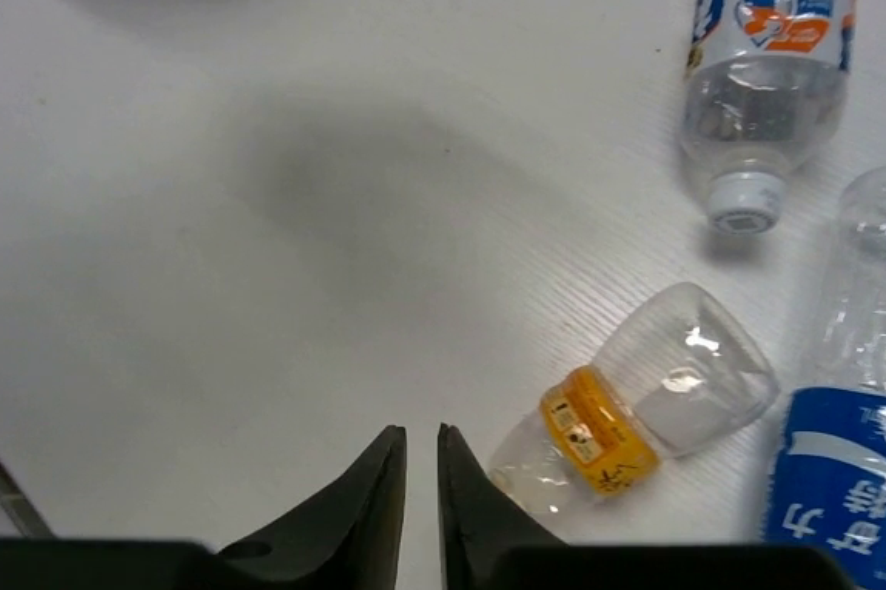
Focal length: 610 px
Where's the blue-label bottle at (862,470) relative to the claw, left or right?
Right

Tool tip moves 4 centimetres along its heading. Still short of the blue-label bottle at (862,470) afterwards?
No

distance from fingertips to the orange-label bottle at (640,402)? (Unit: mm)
154 millimetres

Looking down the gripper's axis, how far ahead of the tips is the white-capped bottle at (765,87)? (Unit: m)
0.167 metres

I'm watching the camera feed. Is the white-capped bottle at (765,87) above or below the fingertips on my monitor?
Above

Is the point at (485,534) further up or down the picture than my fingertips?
Down

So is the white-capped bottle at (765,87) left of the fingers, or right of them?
Right

